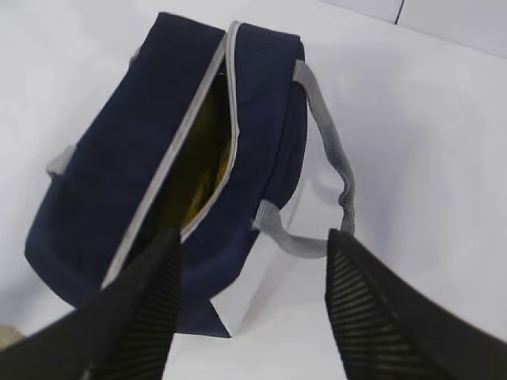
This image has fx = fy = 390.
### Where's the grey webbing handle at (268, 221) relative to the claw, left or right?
Right, no doubt.

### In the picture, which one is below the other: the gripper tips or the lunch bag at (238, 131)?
The gripper tips appear below the lunch bag at (238, 131) in the picture.

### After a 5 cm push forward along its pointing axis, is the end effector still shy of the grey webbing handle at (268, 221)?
Yes.

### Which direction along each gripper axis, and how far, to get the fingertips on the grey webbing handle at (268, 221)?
It's 0.5 in right, 1.8 in down and 3.9 in forward in the gripper's frame.

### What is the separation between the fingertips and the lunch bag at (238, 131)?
Around 5.7 in to the lunch bag at (238, 131).

